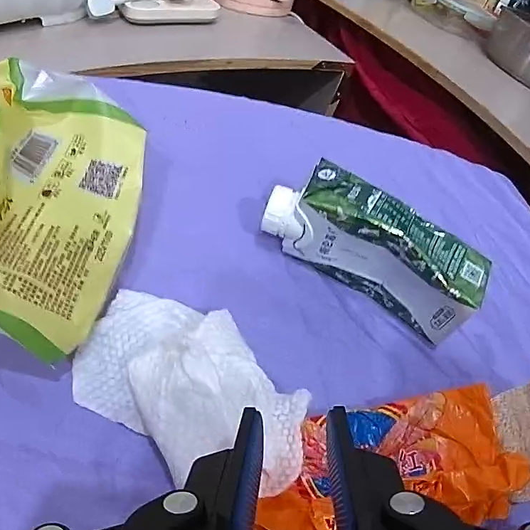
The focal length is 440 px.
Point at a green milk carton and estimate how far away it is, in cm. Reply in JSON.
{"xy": [385, 249], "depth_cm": 23.2}
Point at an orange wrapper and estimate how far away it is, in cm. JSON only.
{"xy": [404, 448], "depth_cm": 20.1}
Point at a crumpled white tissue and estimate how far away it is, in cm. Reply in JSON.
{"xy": [186, 378], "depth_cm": 16.5}
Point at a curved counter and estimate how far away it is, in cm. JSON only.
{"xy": [504, 78], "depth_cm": 61.6}
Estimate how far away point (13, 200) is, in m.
0.175
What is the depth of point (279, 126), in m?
0.341
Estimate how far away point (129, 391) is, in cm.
17.9
